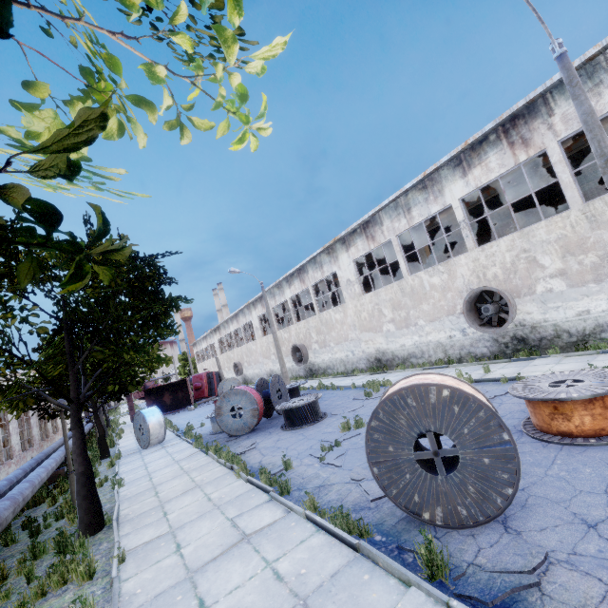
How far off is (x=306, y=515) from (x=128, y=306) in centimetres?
758

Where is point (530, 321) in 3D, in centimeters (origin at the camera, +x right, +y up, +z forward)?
(985, -76, 1321)

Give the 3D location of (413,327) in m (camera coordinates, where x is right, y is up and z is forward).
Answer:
(6.59, -1.40, 18.27)

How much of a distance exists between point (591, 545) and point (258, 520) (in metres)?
5.09

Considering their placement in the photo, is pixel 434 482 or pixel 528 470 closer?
pixel 434 482

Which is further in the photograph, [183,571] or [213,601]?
[183,571]

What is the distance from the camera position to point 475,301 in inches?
603

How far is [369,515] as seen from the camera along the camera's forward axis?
5.23m

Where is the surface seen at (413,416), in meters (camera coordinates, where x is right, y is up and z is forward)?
(1.66, -1.70, 4.60)

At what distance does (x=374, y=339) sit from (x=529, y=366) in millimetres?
9944

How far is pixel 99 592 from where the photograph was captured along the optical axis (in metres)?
5.16

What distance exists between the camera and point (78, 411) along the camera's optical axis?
812 cm

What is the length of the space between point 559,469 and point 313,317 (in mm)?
22174

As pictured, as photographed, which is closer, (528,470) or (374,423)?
(374,423)

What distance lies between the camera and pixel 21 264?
1175mm

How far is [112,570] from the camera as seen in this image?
543 centimetres

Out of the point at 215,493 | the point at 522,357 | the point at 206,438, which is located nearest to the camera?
the point at 215,493

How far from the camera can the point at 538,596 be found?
3115 millimetres

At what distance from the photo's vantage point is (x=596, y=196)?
2409cm

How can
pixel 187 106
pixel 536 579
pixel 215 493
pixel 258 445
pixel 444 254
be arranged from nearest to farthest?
pixel 187 106 → pixel 536 579 → pixel 215 493 → pixel 258 445 → pixel 444 254

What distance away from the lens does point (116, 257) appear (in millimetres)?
1385

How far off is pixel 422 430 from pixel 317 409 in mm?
8594

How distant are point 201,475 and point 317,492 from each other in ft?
16.3
